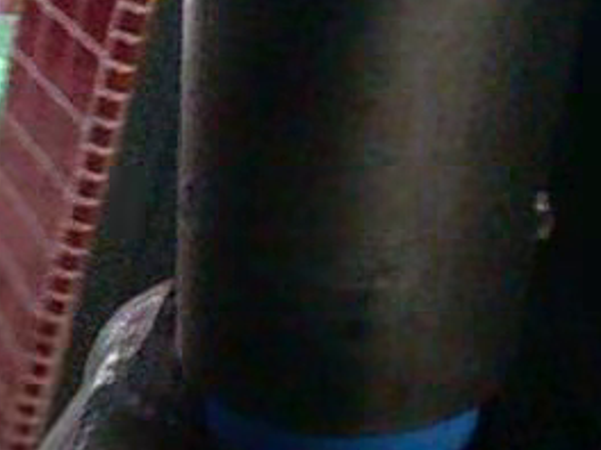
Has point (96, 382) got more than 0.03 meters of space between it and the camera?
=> yes
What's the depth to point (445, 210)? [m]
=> roughly 0.057 meters
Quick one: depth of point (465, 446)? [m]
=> roughly 0.064 meters
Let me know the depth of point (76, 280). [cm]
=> roughly 60.1 centimeters
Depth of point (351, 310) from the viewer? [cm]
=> roughly 5.7 centimeters
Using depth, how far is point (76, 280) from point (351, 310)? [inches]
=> roughly 22.3 inches
